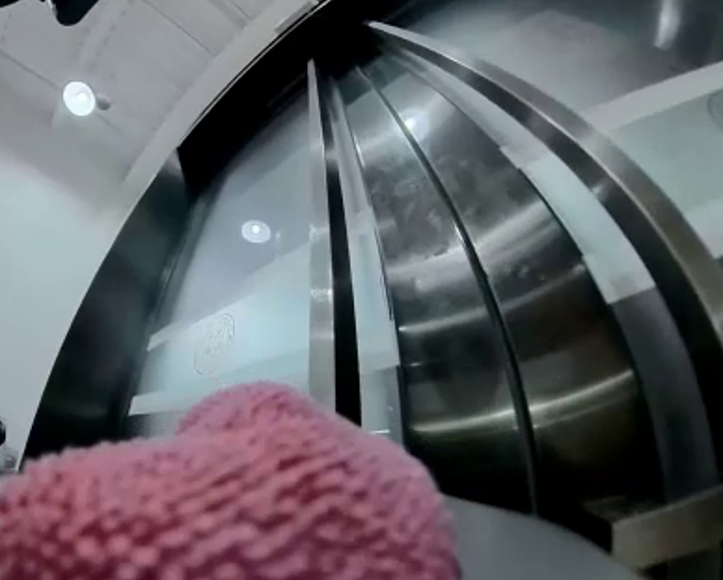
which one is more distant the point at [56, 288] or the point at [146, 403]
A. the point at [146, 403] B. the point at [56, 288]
B. the point at [56, 288]
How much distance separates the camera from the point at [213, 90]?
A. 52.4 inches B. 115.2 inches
B. 115.2 inches
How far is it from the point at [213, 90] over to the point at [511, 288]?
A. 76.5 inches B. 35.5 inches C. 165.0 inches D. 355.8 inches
C. 165.0 inches
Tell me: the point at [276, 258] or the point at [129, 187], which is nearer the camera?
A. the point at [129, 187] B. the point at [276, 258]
B. the point at [276, 258]
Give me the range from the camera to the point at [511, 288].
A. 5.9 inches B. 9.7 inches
B. 9.7 inches
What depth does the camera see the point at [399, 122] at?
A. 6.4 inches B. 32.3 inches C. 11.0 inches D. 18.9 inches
D. 18.9 inches
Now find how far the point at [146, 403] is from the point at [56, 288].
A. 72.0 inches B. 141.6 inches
B. 141.6 inches
